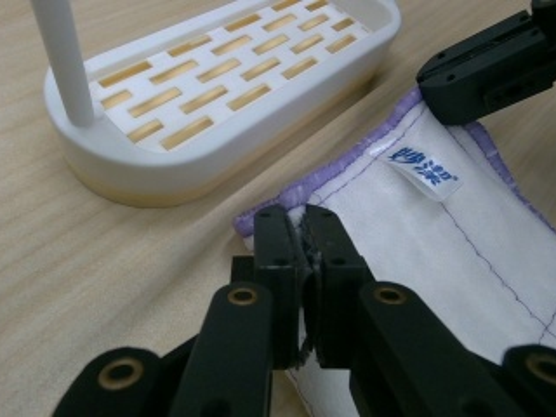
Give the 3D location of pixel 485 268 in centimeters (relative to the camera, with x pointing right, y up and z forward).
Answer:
(7.2, -2.1, 13.4)

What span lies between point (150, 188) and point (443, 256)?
10.1 cm

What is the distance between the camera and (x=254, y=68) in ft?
0.521

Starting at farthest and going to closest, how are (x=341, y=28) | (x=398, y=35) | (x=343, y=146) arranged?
(x=398, y=35)
(x=341, y=28)
(x=343, y=146)

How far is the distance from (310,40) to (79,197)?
123 millimetres

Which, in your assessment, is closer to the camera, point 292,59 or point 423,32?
point 292,59

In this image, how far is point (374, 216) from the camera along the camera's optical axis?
130mm

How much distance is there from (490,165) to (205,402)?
0.164 meters

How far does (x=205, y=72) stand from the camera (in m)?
0.151

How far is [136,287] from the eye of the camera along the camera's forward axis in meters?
0.114

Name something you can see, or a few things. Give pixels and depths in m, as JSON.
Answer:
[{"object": "rack", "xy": [225, 79], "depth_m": 0.152}, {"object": "small blue-printed label", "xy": [424, 171], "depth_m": 0.131}]

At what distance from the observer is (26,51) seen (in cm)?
15.0

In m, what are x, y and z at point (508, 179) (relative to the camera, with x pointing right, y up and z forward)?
(0.102, 0.013, 0.171)

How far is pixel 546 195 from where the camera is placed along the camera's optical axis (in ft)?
0.584

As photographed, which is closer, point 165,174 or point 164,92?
point 165,174

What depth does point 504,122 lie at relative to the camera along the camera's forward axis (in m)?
0.200

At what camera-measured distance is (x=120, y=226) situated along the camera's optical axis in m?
0.122

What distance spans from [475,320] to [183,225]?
0.322 feet
